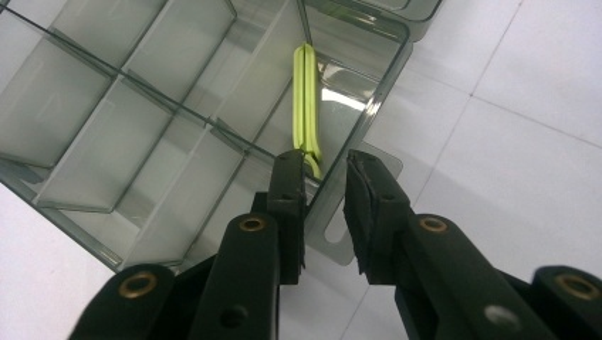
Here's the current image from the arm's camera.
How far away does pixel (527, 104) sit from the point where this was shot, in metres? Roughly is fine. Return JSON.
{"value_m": 0.14}
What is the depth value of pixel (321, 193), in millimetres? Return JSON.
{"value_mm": 89}
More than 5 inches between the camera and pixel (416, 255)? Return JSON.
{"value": false}
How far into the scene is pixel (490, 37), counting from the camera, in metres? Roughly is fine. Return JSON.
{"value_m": 0.14}
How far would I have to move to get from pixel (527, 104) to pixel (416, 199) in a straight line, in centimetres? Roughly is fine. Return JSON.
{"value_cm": 6}
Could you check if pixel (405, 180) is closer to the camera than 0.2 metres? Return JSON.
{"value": true}
